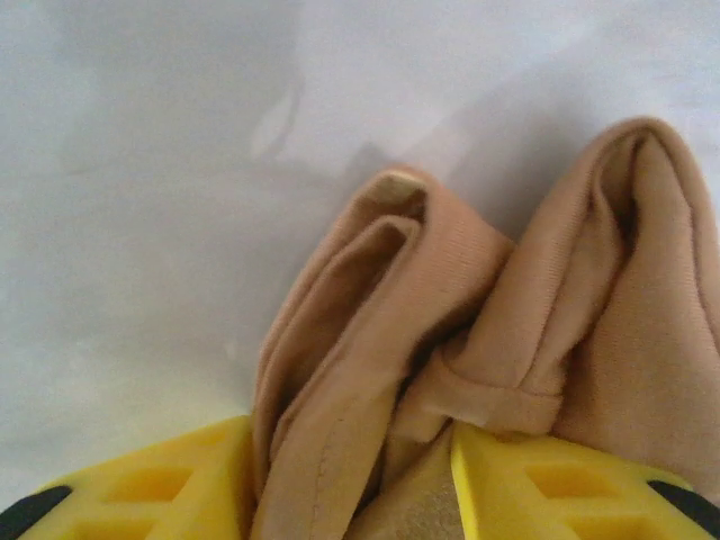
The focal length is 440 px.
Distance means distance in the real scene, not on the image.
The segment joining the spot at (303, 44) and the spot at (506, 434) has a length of 7 cm.
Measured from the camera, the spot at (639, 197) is 7 cm away.
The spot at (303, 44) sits 6 cm from the camera.
